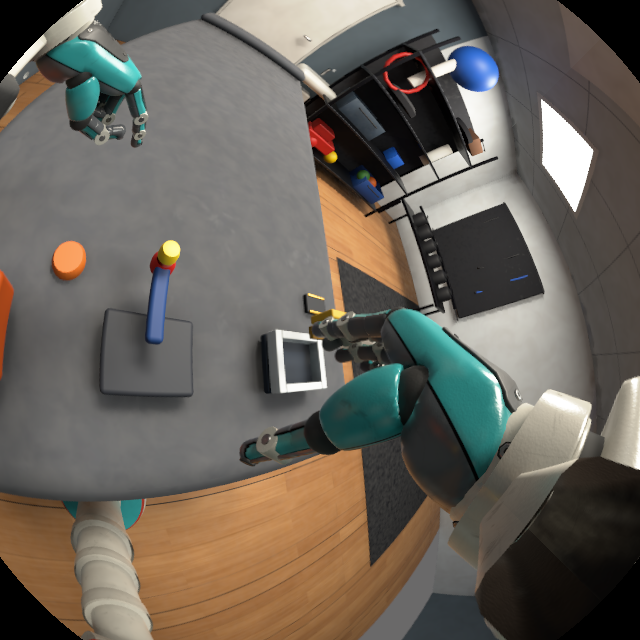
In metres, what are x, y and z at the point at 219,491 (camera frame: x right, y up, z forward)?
(-0.498, -0.850, 0.904)

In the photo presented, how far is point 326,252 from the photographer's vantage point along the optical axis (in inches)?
23.52

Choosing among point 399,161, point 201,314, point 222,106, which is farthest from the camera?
point 399,161

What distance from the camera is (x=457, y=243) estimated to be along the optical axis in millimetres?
3749

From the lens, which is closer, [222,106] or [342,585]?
[222,106]

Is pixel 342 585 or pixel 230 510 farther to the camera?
pixel 342 585

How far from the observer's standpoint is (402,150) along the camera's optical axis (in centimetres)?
253.1

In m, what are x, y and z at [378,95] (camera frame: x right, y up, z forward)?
(0.638, 2.447, 1.746)

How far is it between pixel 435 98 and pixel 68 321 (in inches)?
130.99

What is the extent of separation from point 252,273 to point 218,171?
0.226 m

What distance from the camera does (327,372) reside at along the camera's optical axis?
470 mm

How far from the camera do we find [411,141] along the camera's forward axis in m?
2.369

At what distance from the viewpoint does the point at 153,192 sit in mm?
267

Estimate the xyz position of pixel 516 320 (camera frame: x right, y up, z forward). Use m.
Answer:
(3.214, -0.008, 3.007)

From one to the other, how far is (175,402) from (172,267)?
158 millimetres

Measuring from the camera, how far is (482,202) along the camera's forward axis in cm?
350.2

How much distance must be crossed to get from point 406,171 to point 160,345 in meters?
3.772

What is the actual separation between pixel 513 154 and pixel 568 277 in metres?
2.366

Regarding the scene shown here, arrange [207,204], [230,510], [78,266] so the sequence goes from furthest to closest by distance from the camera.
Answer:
[230,510], [207,204], [78,266]

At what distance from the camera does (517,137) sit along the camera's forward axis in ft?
6.893

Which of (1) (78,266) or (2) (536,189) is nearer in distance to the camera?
(1) (78,266)

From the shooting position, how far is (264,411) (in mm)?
336

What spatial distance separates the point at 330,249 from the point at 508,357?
3317 millimetres
